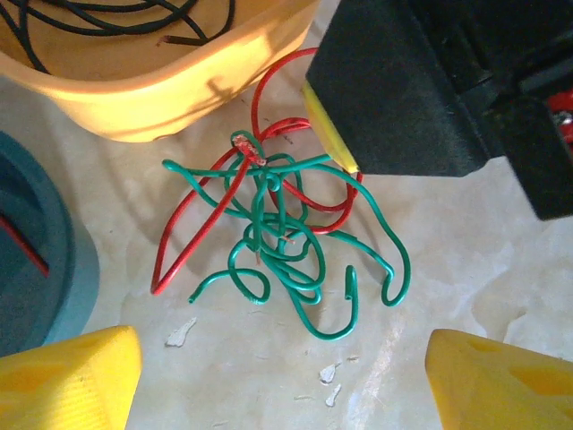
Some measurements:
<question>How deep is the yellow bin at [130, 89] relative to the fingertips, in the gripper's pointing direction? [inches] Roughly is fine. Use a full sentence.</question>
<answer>The approach-axis offset between the TCP and the yellow bin at [130, 89] is 2 in.</answer>
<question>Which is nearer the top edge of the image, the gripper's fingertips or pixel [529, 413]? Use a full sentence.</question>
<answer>The gripper's fingertips are nearer the top of the image than pixel [529, 413].</answer>
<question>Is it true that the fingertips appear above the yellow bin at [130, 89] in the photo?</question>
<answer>No.</answer>
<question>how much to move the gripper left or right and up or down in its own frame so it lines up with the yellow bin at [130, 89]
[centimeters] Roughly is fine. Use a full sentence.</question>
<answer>To line the gripper up with the yellow bin at [130, 89] in its own frame, it should move 5 cm left and 6 cm up.</answer>
